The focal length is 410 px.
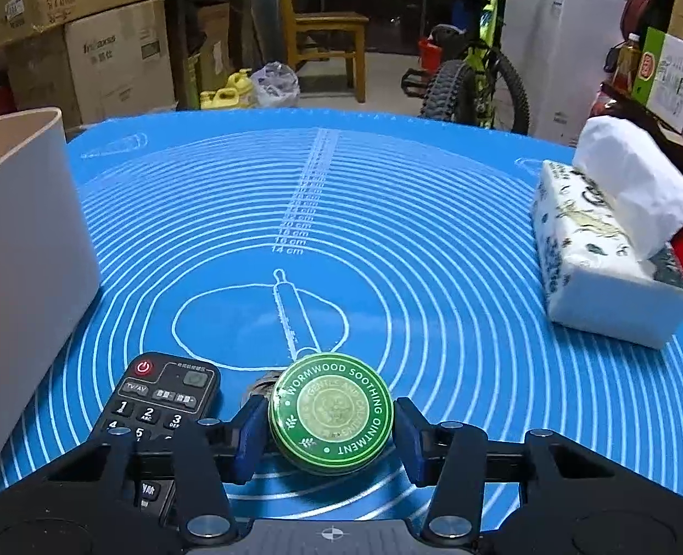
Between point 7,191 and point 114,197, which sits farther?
point 114,197

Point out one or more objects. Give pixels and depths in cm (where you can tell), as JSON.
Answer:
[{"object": "blue mat", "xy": [444, 235], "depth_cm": 27.9}, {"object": "tissue pack", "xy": [609, 263], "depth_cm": 18.5}, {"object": "round green ointment tin", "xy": [332, 414], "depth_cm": 13.2}, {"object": "black remote", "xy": [154, 400], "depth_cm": 15.8}, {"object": "bicycle", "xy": [477, 71]}]

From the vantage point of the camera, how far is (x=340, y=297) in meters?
0.23

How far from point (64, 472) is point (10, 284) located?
0.408 feet

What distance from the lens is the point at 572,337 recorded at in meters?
0.21

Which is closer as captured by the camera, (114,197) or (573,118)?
(114,197)

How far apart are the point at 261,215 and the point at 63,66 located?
765 mm

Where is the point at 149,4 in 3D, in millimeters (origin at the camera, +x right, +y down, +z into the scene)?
(-492, -734, 820)

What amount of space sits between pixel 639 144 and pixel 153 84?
3.661ft

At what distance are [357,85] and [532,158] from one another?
1.61m

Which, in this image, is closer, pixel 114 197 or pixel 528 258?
pixel 528 258

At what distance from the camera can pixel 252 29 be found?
5.396ft

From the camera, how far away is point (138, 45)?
834 millimetres

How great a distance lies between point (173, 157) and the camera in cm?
37.2

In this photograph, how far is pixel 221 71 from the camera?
1.43 m

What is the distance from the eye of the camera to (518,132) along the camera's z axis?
49.49 inches

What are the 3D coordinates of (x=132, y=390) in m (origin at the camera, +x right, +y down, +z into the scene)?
(-0.093, 0.049, 0.161)

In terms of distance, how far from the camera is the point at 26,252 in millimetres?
148
